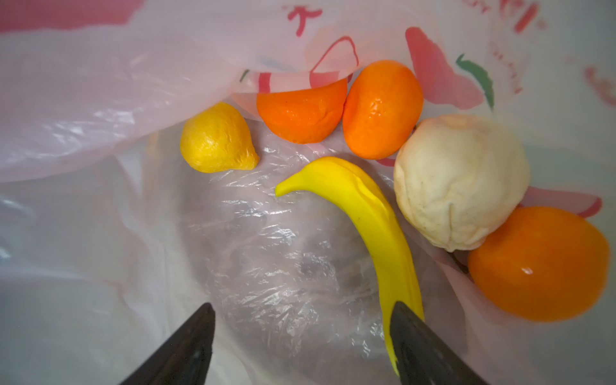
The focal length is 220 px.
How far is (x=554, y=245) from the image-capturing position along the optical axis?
0.12 metres

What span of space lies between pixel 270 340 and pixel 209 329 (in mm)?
101

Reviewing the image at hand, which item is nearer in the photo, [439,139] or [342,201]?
[439,139]

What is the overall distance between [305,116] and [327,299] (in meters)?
0.13

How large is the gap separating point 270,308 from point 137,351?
0.417 ft

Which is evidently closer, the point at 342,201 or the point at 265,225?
the point at 342,201

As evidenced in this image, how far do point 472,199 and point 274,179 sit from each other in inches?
5.55

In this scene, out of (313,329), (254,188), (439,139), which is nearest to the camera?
(439,139)

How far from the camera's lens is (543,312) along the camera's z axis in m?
0.13

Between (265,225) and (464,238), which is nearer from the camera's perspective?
(464,238)

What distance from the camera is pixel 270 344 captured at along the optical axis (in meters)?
0.17

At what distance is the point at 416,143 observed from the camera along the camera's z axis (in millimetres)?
130

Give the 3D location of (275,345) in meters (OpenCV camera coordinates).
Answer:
(-0.021, 0.112, 0.169)

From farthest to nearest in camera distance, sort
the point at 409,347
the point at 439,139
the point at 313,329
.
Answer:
the point at 313,329 > the point at 439,139 > the point at 409,347

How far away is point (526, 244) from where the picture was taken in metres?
0.13

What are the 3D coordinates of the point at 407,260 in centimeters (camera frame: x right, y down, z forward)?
(5.8, 3.6, 11.9)

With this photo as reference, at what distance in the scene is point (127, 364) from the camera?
189 millimetres

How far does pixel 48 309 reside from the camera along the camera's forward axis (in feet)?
0.69

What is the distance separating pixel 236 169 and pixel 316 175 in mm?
73

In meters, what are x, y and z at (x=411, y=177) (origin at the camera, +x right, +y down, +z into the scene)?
(0.064, -0.008, 0.128)

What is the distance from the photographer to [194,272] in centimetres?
19.3

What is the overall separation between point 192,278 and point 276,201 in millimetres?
99

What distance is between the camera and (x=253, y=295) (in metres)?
0.18
